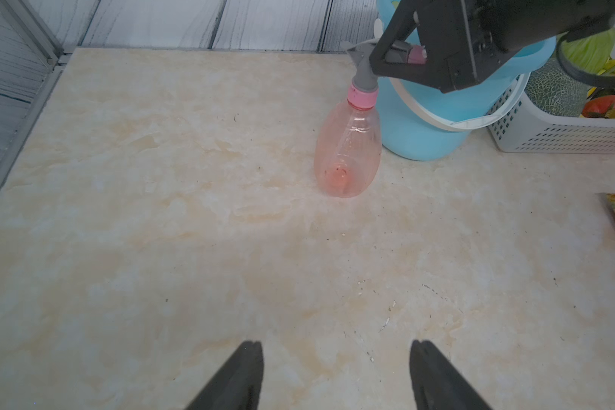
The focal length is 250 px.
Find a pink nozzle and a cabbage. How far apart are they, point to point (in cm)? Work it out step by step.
Pink nozzle: pixel (362, 99), depth ~ 24.1 cm
Cabbage: pixel (588, 51), depth ~ 39.4 cm
Gap across the image ~ 39.4 cm
Depth gap = 39.4 - 24.1 = 15.3 cm
Total distance = sqrt(gap across the image**2 + depth gap**2) = sqrt(39.4**2 + 15.3**2) = 42.3 cm
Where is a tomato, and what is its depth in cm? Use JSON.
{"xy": [598, 106], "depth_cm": 44.4}
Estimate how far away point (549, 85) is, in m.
0.37
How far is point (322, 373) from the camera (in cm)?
26.2
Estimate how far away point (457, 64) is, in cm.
14.9
